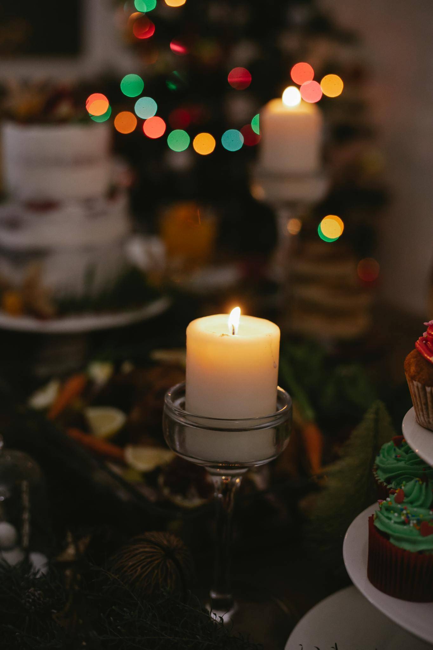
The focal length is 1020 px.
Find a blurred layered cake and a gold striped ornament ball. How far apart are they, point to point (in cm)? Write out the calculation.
Blurred layered cake: at (328, 294), depth ≈ 129.5 cm
Gold striped ornament ball: at (154, 564), depth ≈ 76.1 cm
Gap in the image plane ≈ 28.8 cm
Depth gap = 129.5 - 76.1 = 53.4 cm
Straight-line distance = sqrt(gap in the image plane^2 + depth gap^2) = sqrt(28.8^2 + 53.4^2) = 60.7 cm
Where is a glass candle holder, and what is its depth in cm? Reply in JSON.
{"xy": [225, 465], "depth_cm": 73.7}
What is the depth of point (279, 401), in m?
0.767
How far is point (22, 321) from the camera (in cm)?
127.3
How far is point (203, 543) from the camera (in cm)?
86.8
